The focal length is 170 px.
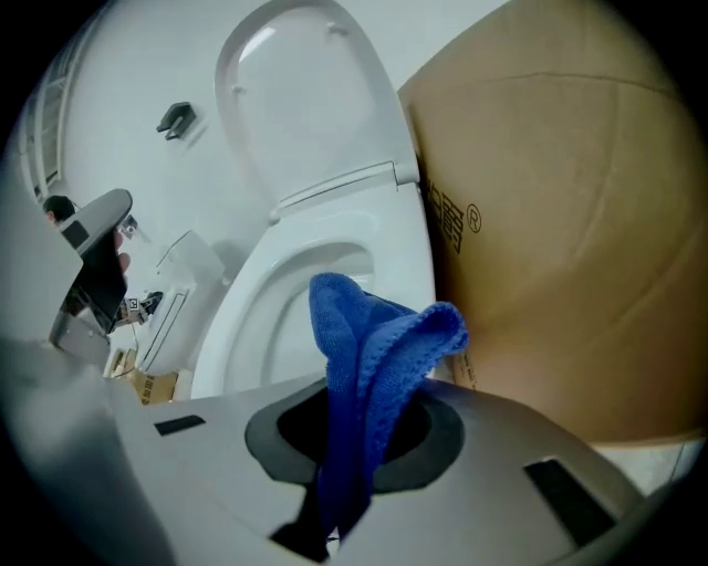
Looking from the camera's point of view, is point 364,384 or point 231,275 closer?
point 364,384

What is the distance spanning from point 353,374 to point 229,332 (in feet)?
0.94

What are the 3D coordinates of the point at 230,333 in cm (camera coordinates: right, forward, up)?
(-22.4, 24.9, -8.8)

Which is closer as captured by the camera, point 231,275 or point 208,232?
point 208,232

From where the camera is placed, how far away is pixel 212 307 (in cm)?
75.3

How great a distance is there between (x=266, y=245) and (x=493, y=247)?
1.364 feet

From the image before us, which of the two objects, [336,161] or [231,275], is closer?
[336,161]

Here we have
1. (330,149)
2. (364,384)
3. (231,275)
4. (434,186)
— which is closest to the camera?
(364,384)

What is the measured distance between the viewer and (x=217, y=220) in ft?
2.59

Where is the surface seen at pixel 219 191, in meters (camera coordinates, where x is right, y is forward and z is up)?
(-0.718, 0.661, 0.484)

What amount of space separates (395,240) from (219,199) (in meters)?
1.00

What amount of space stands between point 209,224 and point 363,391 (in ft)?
4.11

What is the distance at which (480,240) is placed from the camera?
162 mm

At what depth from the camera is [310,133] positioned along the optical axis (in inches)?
11.30

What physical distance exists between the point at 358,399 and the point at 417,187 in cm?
33.7

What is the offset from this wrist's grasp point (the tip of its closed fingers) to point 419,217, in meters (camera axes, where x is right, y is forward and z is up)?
(0.102, 0.127, 0.154)

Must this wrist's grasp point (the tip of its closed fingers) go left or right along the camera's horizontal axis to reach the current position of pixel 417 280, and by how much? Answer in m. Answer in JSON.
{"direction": "right", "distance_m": 0.076}

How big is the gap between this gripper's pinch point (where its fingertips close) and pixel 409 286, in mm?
113

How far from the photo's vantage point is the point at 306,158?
32.7cm

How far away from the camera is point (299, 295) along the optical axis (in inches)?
14.12

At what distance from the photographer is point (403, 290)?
18.4 cm

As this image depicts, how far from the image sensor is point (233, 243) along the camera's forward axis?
36.24 inches

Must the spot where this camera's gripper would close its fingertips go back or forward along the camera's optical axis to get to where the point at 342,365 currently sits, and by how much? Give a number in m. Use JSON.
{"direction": "back", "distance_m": 0.027}

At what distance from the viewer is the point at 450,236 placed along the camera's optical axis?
0.25 m

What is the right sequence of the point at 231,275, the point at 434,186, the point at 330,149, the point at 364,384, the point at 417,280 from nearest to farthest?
the point at 364,384 < the point at 417,280 < the point at 434,186 < the point at 330,149 < the point at 231,275

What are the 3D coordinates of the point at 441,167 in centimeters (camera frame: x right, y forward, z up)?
(12.5, 20.0, 17.1)

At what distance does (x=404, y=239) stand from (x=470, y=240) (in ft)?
0.29
